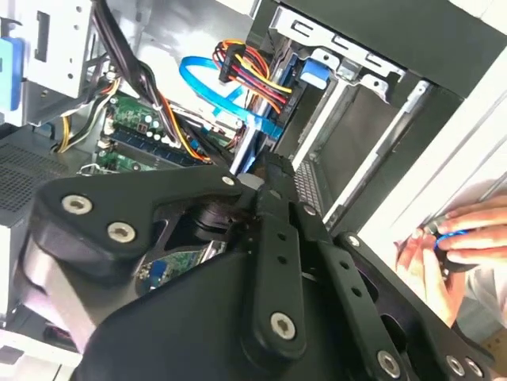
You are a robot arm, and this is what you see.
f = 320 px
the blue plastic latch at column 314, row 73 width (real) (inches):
0.6
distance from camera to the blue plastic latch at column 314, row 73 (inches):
7.6
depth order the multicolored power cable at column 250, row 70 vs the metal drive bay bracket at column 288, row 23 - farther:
multicolored power cable
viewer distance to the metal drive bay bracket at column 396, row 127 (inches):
7.8
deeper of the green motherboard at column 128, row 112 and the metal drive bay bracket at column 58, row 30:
green motherboard
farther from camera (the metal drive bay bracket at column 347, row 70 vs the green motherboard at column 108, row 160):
green motherboard
